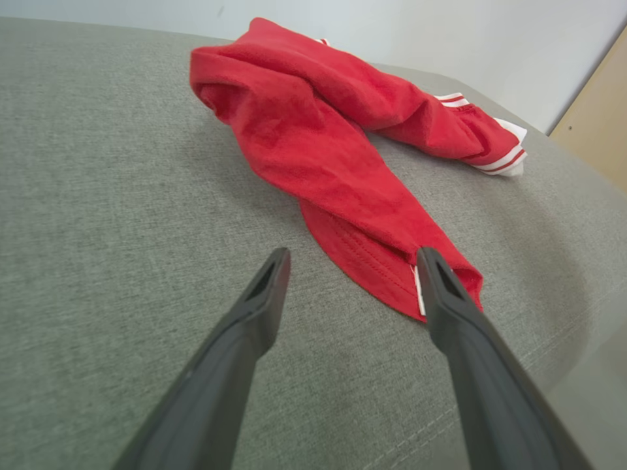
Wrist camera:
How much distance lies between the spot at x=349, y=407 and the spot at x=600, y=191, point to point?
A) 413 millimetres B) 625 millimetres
A
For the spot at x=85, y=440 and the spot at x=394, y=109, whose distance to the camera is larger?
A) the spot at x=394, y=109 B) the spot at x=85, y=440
A
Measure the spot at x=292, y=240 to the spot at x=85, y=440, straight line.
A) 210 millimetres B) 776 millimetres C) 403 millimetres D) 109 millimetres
D
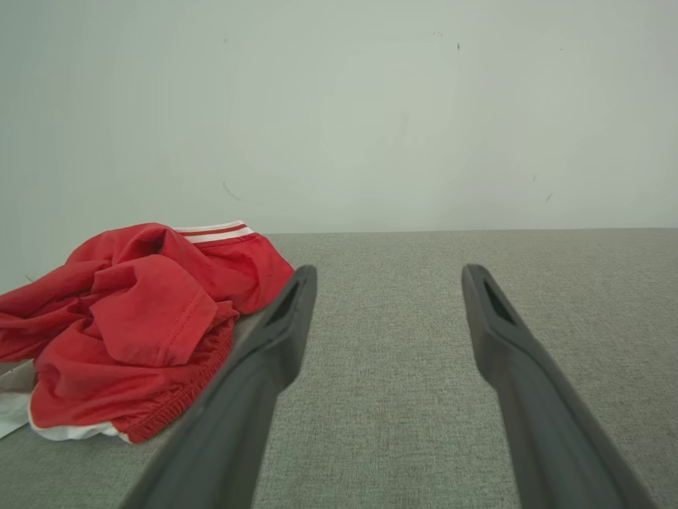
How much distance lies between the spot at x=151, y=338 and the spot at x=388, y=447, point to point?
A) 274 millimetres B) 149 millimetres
B
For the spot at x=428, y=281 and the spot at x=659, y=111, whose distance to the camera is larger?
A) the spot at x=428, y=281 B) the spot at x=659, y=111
B
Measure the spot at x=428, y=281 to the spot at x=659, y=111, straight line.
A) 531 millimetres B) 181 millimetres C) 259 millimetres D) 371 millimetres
A
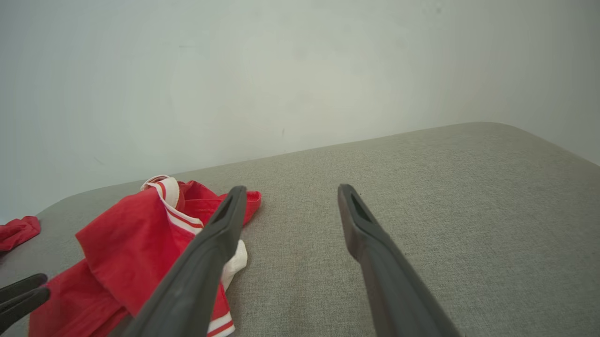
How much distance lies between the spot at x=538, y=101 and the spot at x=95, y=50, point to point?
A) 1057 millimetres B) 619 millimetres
A
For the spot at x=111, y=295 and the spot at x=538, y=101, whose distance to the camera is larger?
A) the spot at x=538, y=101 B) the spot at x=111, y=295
A
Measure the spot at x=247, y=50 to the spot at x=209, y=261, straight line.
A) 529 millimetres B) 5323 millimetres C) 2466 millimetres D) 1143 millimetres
A
